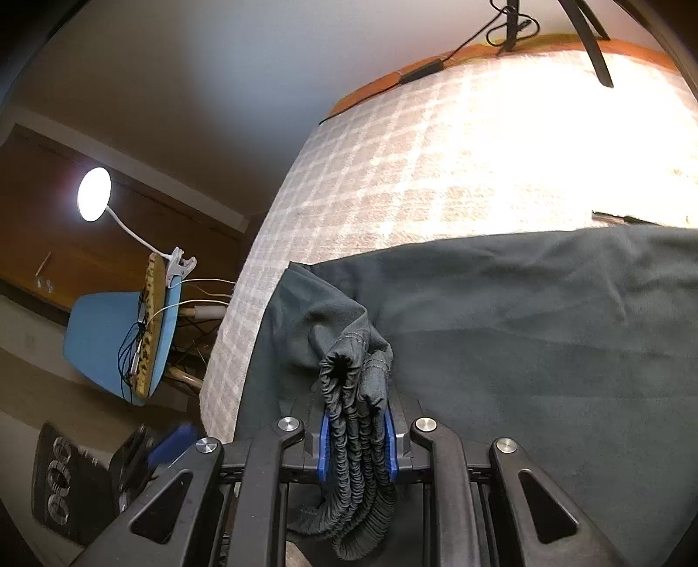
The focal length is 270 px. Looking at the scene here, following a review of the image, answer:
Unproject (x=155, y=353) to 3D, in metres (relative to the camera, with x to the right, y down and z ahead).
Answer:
(-0.454, 0.118, 0.502)

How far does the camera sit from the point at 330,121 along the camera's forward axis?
0.387 meters

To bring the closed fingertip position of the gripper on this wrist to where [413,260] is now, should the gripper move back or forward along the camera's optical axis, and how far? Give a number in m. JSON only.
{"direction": "forward", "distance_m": 0.027}

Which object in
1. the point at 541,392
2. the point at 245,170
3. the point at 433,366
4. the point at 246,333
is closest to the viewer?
the point at 541,392

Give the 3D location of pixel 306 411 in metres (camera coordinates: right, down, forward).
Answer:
(-0.015, 0.038, 0.087)

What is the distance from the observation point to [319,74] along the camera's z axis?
14.43 inches

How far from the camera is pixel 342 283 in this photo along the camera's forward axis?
19.5 cm

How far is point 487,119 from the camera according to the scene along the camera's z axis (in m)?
0.159

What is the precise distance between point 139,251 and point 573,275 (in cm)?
139.4

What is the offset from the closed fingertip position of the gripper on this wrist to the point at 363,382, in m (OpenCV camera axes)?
(0.004, -0.007, -0.032)

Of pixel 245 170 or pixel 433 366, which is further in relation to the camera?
pixel 245 170

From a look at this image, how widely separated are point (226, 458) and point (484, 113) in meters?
0.270

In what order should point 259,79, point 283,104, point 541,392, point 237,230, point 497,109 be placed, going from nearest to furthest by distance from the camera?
point 541,392 < point 497,109 < point 259,79 < point 283,104 < point 237,230

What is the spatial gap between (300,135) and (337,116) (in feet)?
0.877

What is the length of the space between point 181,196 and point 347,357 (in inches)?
56.38

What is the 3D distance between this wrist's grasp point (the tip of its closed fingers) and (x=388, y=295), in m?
0.058

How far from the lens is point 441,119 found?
196 millimetres

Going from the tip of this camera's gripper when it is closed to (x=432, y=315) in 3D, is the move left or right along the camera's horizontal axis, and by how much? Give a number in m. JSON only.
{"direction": "right", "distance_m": 0.042}

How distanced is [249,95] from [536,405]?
2.364 ft

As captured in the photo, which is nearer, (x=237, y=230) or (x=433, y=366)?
(x=433, y=366)

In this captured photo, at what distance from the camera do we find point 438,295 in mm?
137

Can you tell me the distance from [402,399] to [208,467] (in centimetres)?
7.0

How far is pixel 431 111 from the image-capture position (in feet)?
0.688

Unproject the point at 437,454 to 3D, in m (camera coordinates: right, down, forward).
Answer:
(0.024, 0.041, 0.063)

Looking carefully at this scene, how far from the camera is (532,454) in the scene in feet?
0.268

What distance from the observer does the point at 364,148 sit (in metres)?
0.266

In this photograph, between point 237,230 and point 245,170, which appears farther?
point 237,230
